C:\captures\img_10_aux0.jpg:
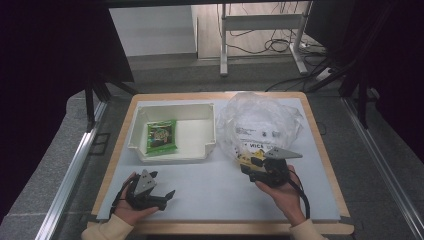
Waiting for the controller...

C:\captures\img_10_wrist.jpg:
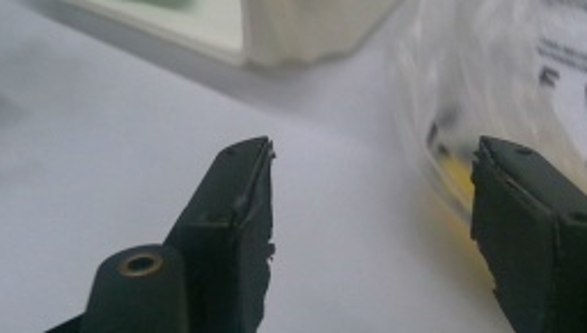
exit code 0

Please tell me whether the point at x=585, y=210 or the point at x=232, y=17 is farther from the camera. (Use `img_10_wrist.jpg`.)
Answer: the point at x=232, y=17
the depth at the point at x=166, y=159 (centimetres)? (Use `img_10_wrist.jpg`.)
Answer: about 25.6 centimetres
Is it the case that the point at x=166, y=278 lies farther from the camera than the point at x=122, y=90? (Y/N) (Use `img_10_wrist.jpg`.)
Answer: N
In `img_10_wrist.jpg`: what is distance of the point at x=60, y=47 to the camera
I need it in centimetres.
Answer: about 34.6 centimetres
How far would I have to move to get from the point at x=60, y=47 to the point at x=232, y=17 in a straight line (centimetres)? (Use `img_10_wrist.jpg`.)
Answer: about 12.4 centimetres
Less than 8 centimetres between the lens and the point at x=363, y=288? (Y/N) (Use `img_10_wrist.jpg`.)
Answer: N
